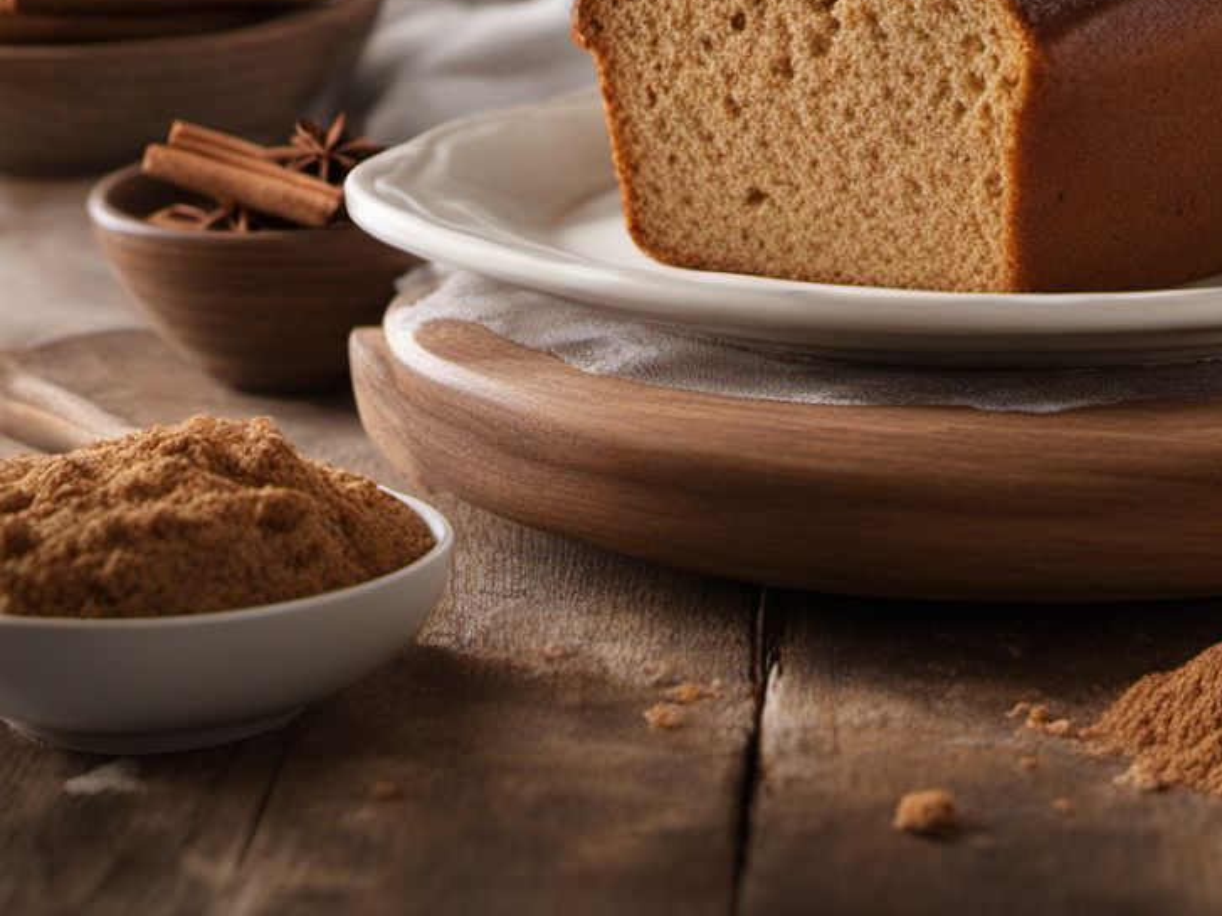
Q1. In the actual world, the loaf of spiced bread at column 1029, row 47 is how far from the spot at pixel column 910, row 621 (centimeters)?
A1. about 12.3 centimeters

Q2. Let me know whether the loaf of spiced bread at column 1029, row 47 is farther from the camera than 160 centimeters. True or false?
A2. false

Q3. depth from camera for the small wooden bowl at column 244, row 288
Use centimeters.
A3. about 88.2 centimeters

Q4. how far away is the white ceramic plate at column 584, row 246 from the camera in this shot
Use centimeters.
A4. about 88.2 centimeters

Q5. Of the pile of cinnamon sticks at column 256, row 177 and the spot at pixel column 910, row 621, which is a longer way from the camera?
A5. the pile of cinnamon sticks at column 256, row 177

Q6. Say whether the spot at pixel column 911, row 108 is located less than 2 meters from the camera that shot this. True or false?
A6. true

